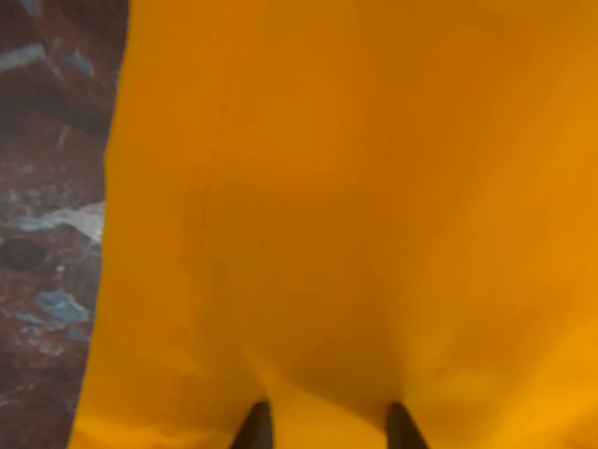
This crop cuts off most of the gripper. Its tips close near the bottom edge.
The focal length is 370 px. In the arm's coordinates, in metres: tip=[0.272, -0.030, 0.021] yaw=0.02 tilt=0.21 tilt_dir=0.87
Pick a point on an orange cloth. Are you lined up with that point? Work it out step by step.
Orange cloth: pixel (488, 149)
Going straight down, the gripper lands at: (328, 418)
Error right in the picture ~ 0.035 m
Error up in the picture ~ 0.065 m
Picture right, in the arm's axes = (cos(yaw), sin(yaw)) = (cos(0.02), sin(0.02)) = (1.000, 0.020)
Picture up, in the arm's axes = (-sin(yaw), cos(yaw)) = (-0.020, 1.000)
Move = error right * picture right + error up * picture up = 0.035 * (1.000, 0.020) + 0.065 * (-0.020, 1.000) = (0.034, 0.066) m
Goal = tip + move = (0.272, -0.030) + (0.034, 0.066) = (0.306, 0.036) m
Length of the move = sqrt(0.034**2 + 0.066**2) = 0.074 m
Lined up (within 0.02 m)? 0.074 >= 0.02, so no
